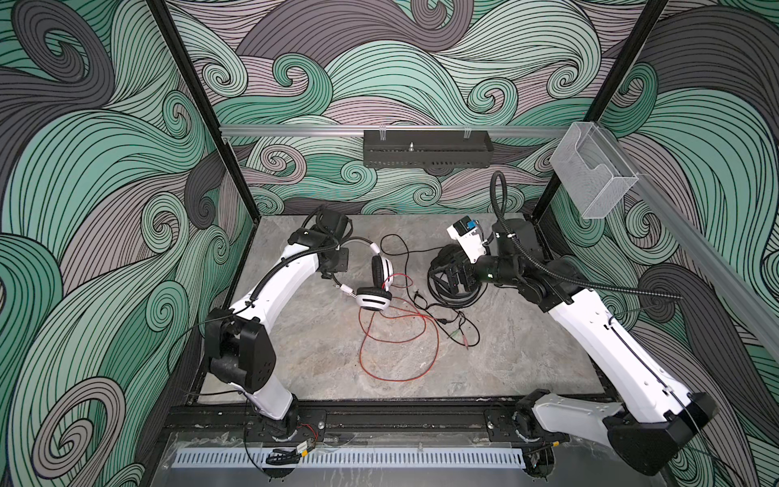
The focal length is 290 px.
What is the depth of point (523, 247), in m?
0.495
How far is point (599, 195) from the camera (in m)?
0.797
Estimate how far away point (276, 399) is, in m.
0.597
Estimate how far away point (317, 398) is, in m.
0.801
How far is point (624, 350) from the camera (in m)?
0.417
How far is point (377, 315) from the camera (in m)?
0.958
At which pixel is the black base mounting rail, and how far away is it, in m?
(322, 421), 0.750 m
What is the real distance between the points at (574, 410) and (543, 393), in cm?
12.0
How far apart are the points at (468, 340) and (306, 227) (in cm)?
74.7
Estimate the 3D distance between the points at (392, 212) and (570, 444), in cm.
93.9
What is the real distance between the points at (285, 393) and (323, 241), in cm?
34.0
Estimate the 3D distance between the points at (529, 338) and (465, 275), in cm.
48.0
